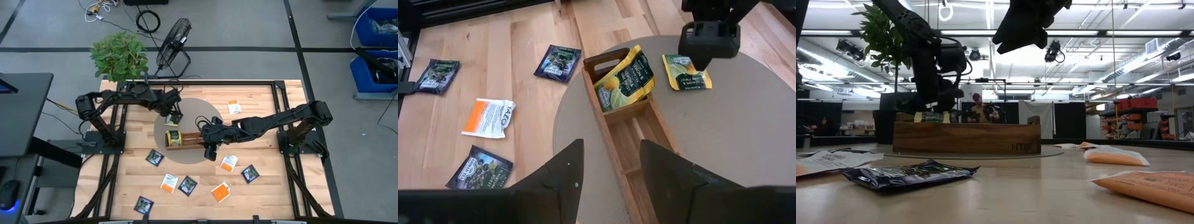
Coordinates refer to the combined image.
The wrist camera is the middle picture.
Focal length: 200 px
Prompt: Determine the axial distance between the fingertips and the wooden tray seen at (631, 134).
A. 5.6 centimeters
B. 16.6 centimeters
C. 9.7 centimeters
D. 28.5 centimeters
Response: B

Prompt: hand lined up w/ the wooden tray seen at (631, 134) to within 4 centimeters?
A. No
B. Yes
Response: A

